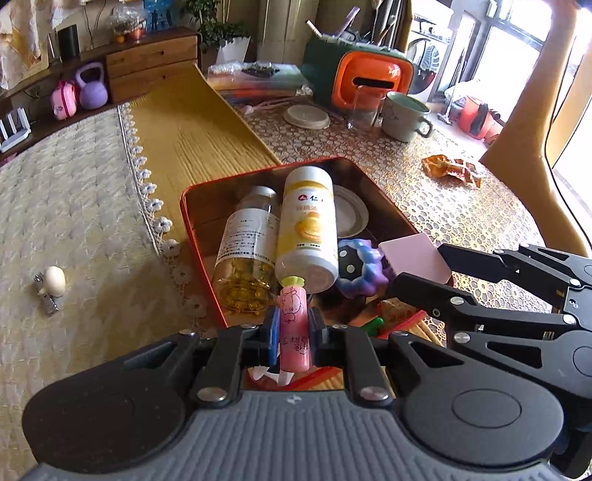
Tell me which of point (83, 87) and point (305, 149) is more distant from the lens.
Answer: Point (83, 87)
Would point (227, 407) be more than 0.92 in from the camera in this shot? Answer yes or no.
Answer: Yes
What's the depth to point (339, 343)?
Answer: About 3.9 in
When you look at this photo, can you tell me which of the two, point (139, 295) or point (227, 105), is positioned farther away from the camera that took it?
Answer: Point (227, 105)
